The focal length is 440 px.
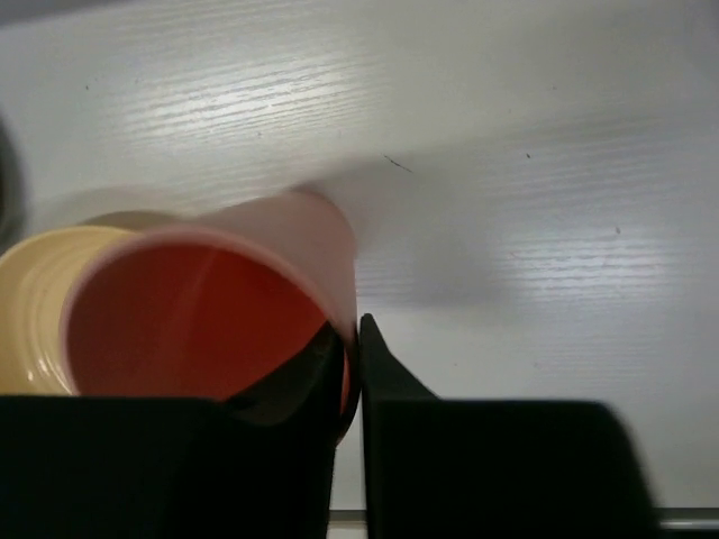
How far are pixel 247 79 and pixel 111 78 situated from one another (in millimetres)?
72

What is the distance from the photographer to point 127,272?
143mm

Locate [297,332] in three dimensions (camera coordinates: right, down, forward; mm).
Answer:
(-34, 31, 206)

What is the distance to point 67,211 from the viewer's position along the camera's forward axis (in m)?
0.255

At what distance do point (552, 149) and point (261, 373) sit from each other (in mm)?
170

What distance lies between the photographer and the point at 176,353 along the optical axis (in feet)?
0.537

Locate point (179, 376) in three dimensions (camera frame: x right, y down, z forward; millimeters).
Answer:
(-69, 40, 160)

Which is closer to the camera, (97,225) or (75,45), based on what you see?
(75,45)

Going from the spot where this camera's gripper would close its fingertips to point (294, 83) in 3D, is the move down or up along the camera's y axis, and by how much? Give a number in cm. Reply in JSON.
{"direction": "up", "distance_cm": 10.8}

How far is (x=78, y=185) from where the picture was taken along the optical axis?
0.812ft

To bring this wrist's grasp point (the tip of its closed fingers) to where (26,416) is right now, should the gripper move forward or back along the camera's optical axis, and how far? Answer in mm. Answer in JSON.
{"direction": "back", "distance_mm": 116}

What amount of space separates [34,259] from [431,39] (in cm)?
25.1

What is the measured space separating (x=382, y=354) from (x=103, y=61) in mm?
218

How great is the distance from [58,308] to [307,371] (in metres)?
0.258

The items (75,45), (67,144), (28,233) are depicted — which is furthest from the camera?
(28,233)

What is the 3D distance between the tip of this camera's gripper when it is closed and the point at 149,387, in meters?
0.073

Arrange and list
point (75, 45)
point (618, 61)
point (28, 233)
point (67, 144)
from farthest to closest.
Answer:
point (28, 233) → point (67, 144) → point (75, 45) → point (618, 61)

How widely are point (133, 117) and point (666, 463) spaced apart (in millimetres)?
375

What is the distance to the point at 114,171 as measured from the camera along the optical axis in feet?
0.794

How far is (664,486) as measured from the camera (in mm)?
283

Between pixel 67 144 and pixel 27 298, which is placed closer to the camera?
pixel 67 144

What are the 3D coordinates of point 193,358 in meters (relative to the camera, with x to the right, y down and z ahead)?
(-0.067, 0.036, 0.169)

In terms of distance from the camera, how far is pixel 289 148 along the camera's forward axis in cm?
22.7

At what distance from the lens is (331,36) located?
8.06 inches

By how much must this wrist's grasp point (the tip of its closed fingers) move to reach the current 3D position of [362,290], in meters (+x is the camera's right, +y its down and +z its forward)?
(0.002, -0.005, 0.103)

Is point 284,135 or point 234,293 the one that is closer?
point 234,293

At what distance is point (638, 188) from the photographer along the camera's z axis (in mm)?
215
